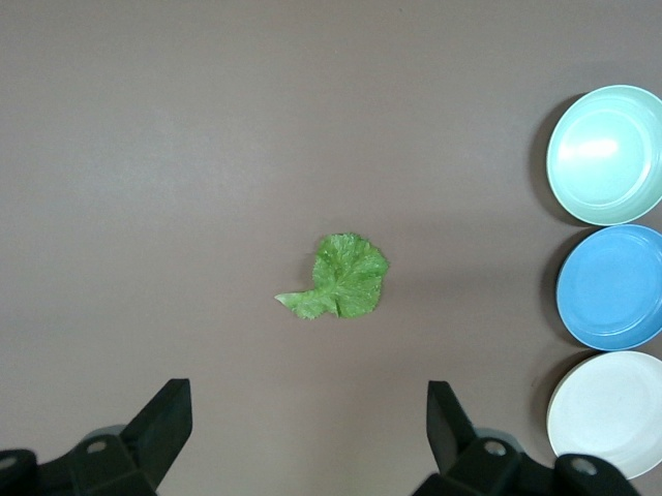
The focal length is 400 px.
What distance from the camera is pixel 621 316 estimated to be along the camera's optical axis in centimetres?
63.5

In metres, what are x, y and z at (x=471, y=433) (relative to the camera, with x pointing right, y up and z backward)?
(0.040, -0.053, -0.116)

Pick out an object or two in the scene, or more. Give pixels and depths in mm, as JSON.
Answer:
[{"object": "leaf", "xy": [347, 276], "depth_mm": 597}]

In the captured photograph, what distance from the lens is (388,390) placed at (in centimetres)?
64.1

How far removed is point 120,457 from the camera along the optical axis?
0.105m

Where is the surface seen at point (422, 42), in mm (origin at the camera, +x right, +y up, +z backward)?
(124, 296, -562)

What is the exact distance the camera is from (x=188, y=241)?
0.589 meters

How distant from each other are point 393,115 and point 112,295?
1.616ft

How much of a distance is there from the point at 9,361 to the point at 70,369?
0.292ft

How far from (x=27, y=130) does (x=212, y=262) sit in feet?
1.022

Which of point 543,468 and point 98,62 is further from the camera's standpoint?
point 98,62

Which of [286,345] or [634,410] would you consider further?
[634,410]

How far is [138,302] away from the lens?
1.964 feet

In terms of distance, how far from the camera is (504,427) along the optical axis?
2.172ft

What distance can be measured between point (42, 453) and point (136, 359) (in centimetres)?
21.8

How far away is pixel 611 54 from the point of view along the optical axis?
576 millimetres

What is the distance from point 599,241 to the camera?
60.9cm
